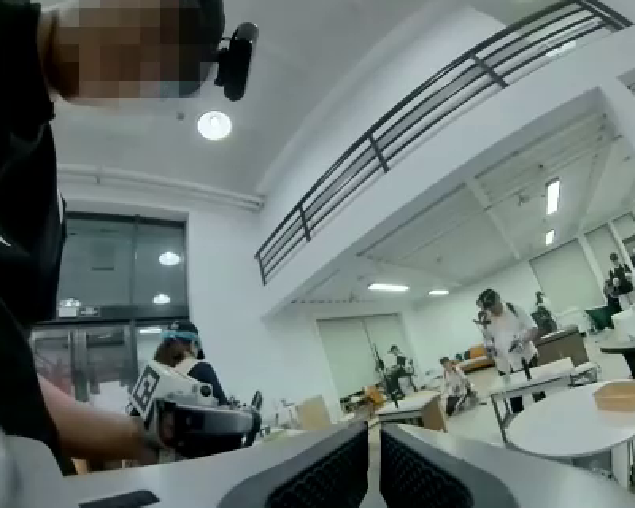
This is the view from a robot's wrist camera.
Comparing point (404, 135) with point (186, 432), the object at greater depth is point (404, 135).
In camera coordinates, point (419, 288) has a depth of 5.82 m.
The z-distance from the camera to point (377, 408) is 4.36 m.
